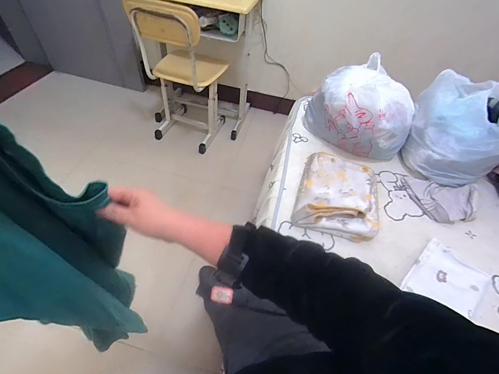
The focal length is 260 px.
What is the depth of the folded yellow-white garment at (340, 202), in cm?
78.6
